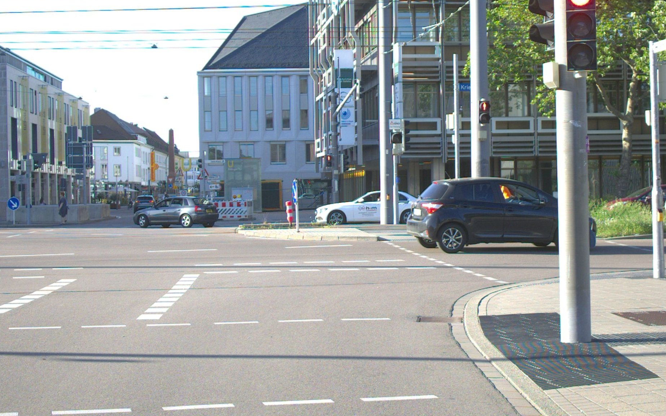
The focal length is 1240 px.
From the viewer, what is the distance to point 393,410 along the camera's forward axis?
8291mm

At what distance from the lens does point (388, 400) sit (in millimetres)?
8649

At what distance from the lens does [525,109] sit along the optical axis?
70510 mm

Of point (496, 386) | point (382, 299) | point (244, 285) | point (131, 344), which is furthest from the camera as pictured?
point (244, 285)

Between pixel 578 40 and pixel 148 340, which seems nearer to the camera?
pixel 148 340

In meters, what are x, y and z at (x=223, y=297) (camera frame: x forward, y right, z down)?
(16.44, -1.44, 1.17)

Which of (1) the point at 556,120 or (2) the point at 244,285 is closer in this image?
(2) the point at 244,285

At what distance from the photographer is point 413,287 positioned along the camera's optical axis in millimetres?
17887

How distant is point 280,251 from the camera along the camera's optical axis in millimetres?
25630

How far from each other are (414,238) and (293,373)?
15101 mm

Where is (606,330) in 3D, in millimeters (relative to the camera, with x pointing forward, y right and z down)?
(12522, 2751, 1220)

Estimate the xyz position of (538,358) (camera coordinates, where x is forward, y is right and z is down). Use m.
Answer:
(10.70, 1.77, 1.29)

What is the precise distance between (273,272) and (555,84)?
144ft

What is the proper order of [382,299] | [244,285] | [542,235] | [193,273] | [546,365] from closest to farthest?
[546,365]
[382,299]
[244,285]
[193,273]
[542,235]

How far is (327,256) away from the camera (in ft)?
80.2

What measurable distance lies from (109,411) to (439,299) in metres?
8.07

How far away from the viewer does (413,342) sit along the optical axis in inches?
465

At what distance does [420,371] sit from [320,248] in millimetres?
16629

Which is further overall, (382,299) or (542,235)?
(542,235)

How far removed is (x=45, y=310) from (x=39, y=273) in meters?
6.18

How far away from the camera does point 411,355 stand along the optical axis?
36.0ft

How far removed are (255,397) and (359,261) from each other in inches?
563

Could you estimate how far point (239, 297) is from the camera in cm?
1636
